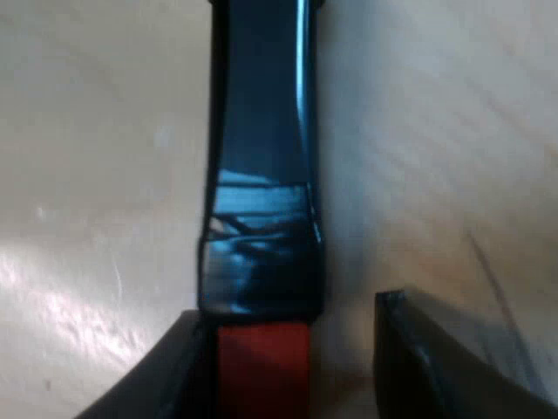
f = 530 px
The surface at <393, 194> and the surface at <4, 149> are 0.10 m apart.
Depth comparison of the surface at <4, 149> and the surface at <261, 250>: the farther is the surface at <4, 149>.
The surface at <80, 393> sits 0.13 m from the camera.
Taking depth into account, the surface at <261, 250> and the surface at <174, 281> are 0.03 m apart.
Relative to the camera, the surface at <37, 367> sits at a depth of 0.13 m.
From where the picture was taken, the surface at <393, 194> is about 0.13 m away.
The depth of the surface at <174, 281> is 0.13 m.
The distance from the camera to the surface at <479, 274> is 0.13 m.
